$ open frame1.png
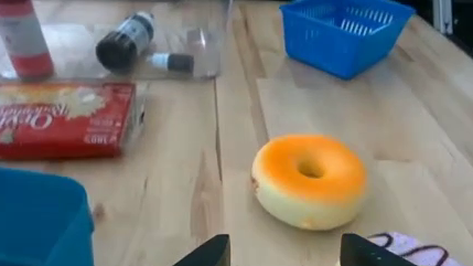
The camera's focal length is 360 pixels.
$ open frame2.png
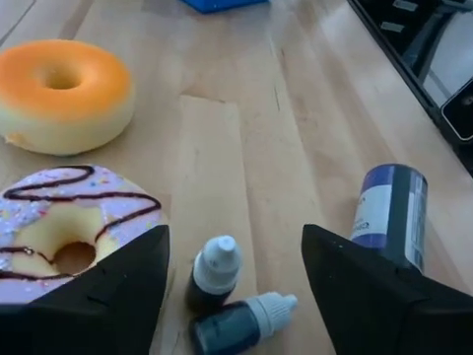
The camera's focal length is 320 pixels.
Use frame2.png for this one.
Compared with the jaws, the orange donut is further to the left in the image.
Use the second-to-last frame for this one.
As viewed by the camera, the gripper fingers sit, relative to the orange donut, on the left.
